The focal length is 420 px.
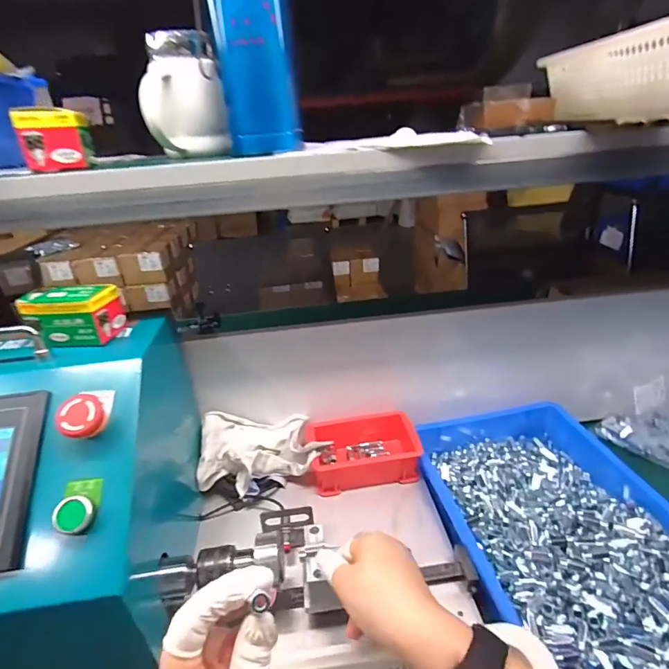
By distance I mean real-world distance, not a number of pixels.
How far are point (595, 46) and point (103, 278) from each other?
2.026 meters

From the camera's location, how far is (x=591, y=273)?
1.469 metres

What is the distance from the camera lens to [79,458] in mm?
376

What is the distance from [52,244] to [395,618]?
2.399 m

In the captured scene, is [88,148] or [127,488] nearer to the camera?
[127,488]

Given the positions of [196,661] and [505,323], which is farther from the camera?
[505,323]

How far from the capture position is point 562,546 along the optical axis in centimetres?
46.8

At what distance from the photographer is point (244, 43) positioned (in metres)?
0.379

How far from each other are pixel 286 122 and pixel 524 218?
2114 millimetres

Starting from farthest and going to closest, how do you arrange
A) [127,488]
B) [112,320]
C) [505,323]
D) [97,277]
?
[97,277] → [505,323] → [112,320] → [127,488]

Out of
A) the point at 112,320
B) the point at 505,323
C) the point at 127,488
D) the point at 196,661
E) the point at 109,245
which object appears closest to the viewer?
the point at 196,661

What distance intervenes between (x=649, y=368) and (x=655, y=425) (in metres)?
0.094

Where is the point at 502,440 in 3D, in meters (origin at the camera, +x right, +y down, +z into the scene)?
(0.260, 0.163, 0.652)

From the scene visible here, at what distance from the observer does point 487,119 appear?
0.544m

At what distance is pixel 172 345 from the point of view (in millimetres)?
543

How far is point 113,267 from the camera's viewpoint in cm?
200.2

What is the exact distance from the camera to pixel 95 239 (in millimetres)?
2326

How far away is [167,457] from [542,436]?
22.22 inches

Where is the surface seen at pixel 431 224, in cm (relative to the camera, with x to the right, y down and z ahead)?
(56.6, -63.9, 245.3)

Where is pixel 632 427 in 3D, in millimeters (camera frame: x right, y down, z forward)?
(447, 140, 632)

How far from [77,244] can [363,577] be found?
2430 mm

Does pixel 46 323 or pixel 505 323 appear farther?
pixel 505 323

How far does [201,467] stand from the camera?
55.9 cm
